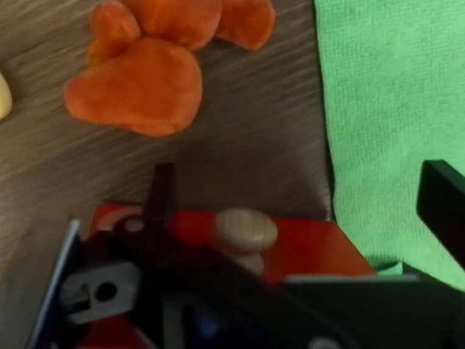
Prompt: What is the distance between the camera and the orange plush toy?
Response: About 0.158 m

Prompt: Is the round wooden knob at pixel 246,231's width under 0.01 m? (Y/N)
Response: N

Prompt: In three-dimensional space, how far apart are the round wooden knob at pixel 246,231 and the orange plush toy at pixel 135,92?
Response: About 0.071 m

